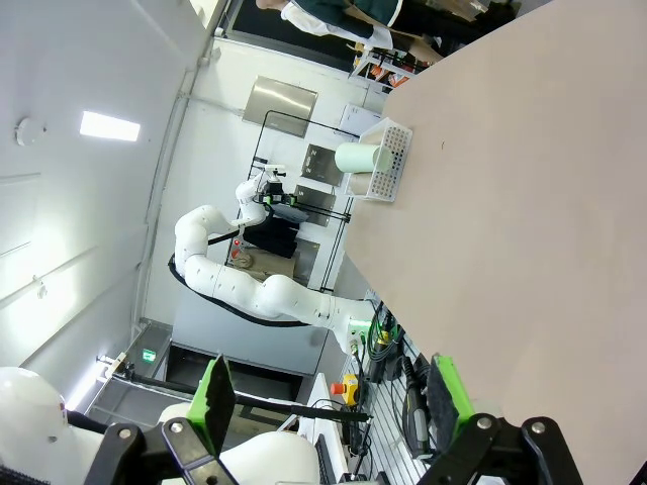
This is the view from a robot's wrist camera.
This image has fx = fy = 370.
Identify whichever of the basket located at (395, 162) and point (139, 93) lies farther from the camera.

Point (139, 93).

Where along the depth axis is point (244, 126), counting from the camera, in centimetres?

It's about 405.0cm away.

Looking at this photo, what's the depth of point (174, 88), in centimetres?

It's about 360.0cm away.

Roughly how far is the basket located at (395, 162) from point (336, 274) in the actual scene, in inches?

I'd say 142.9in.

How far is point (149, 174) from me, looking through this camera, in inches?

Approximately 144.6in.

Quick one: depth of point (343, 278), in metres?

Maybe 4.248m.

